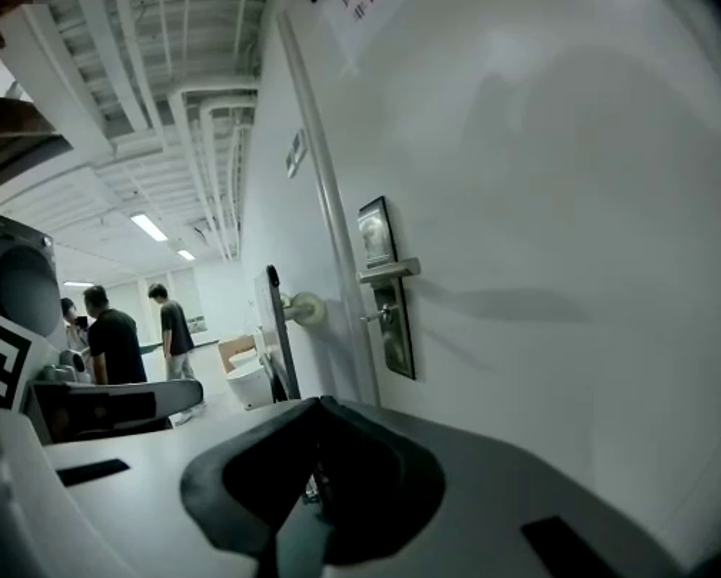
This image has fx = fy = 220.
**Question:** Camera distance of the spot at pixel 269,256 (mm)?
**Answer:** 1420 mm

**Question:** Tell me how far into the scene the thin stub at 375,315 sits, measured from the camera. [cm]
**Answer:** 41.3 cm

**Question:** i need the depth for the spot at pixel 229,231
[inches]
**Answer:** 123.7 in

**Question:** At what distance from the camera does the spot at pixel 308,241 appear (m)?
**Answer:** 0.744 m

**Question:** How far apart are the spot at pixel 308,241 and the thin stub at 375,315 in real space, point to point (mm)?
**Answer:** 453 mm

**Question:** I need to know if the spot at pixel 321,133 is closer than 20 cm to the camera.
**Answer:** no

